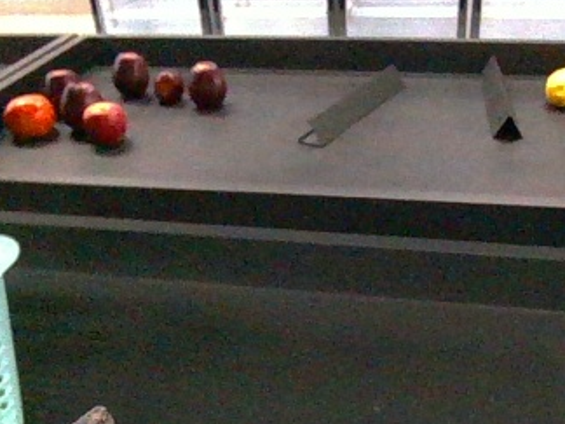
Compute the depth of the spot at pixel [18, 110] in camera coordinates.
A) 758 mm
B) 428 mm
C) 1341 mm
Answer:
C) 1341 mm
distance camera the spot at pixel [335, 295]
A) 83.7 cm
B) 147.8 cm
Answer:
A) 83.7 cm
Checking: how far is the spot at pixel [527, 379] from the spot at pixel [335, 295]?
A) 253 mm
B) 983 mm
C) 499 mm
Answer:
A) 253 mm
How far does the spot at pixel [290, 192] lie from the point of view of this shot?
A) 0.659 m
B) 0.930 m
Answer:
B) 0.930 m
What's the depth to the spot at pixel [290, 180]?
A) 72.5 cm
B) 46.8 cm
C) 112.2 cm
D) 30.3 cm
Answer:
C) 112.2 cm
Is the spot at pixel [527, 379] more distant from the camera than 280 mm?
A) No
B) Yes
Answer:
B) Yes
